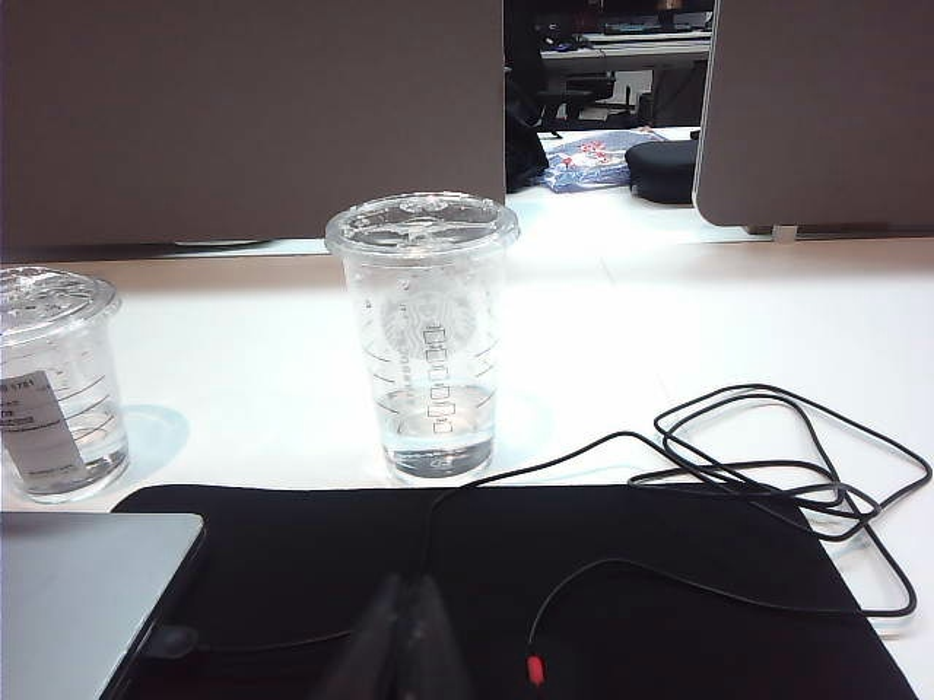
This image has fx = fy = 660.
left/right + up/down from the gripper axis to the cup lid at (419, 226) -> The gripper should go 0.023 m left and 0.035 m down.
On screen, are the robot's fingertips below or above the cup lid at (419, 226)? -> The robot's fingertips appear below the cup lid at (419, 226) in the shot.
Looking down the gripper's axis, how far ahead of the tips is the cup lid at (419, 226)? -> Roughly 0.239 m ahead of the tips.
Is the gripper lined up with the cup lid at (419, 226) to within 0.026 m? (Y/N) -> N.
